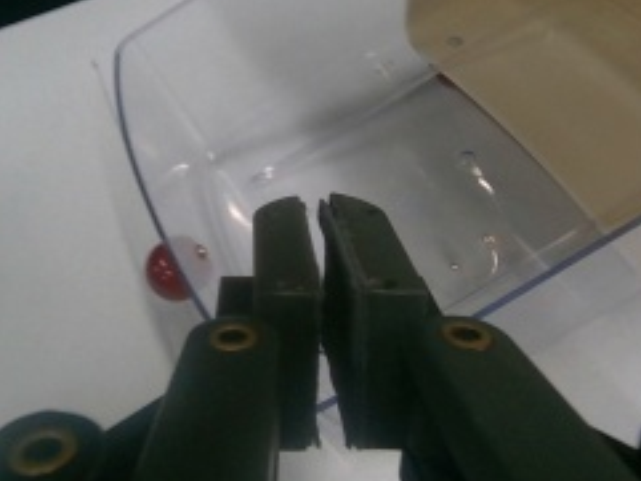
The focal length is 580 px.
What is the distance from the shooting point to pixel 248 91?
0.756ft

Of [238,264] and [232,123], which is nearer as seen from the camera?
[238,264]

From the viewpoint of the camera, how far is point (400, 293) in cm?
7.8

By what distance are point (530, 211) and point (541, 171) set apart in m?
0.017

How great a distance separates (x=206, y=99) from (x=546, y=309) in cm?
14.6

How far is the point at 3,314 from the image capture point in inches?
7.21

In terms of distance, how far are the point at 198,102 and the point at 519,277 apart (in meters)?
0.137

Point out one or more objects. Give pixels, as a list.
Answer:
- clear tray [339,144]

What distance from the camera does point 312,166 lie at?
0.208 m

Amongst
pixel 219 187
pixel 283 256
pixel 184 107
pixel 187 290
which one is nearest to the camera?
pixel 283 256

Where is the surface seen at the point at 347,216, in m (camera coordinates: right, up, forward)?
(0.004, 0.004, 0.101)

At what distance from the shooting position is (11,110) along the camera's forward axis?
0.773 feet

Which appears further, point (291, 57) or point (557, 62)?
point (291, 57)

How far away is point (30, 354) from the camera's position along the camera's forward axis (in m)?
0.176

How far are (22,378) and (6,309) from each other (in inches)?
1.05

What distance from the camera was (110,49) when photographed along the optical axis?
25.3 cm

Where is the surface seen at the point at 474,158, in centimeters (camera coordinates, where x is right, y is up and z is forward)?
(5.3, 2.9, 20.5)

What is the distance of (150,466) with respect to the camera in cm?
5.3
